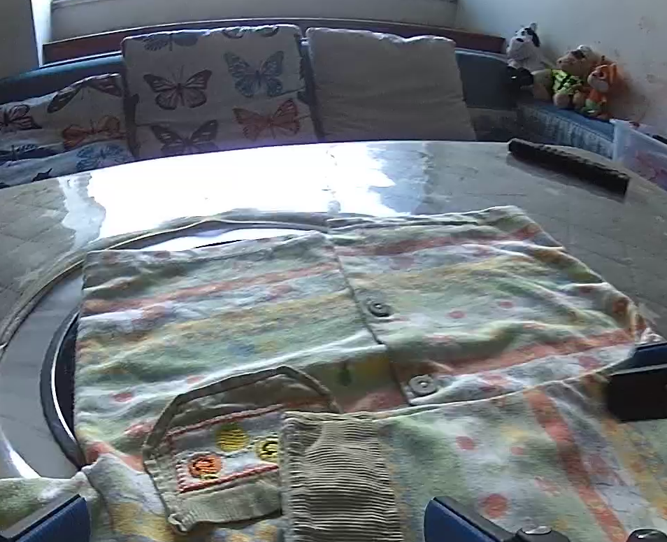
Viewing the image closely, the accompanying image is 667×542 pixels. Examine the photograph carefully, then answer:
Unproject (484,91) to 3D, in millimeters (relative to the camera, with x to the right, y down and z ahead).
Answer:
(655, -783, 2072)

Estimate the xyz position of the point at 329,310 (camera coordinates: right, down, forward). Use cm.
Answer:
(-0.2, 2.2, 29.3)

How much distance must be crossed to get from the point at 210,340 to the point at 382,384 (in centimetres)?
9.2

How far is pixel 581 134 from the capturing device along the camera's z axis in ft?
5.905

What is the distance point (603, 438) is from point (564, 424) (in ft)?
0.070

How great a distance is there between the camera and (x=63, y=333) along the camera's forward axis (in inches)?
10.50

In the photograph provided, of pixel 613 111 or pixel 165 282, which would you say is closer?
pixel 165 282

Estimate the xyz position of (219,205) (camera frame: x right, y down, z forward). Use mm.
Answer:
(-93, -57, 427)

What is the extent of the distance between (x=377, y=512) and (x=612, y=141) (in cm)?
187.8

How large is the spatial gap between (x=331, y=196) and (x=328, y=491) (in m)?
0.320

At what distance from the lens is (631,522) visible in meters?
0.158

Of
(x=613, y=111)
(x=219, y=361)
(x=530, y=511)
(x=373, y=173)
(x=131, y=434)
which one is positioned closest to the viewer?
(x=530, y=511)

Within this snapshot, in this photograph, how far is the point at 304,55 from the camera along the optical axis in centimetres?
178.9

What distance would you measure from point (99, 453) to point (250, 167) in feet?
1.254

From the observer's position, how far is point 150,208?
1.377ft

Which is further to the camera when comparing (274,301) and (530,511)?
(274,301)

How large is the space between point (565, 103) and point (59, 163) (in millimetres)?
1895

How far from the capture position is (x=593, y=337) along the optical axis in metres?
0.279

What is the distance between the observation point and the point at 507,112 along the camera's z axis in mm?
2127

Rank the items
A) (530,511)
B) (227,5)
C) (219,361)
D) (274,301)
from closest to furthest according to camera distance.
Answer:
(530,511)
(219,361)
(274,301)
(227,5)

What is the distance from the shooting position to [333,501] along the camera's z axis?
0.531 feet

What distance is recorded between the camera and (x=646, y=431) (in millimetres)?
208

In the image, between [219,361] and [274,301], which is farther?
[274,301]
